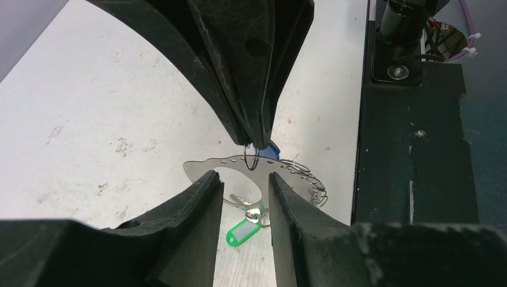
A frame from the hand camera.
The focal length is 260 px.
Best lateral move for the gripper to clear the keys located at [239, 200]: right.
Going from the keys located at [239, 200] to the green tag located at [240, 232] in camera left/right, up/down and forward/back terms: 0.2 cm to the right, 3.6 cm down and 1.8 cm back.
